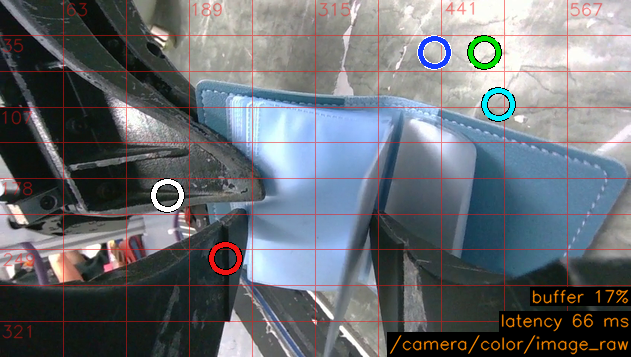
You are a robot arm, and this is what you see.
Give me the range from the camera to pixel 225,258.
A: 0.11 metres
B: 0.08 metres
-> A
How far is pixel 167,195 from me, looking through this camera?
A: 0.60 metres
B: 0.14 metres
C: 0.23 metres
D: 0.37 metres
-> B
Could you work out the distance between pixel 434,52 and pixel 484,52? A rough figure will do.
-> 0.02 metres.
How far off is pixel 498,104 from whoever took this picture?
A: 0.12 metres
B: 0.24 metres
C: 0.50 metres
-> A
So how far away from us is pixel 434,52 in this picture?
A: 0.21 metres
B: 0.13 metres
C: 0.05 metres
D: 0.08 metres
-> B
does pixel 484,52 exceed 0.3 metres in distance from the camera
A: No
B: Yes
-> A
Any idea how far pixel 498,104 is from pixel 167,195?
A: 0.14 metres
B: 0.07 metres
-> A
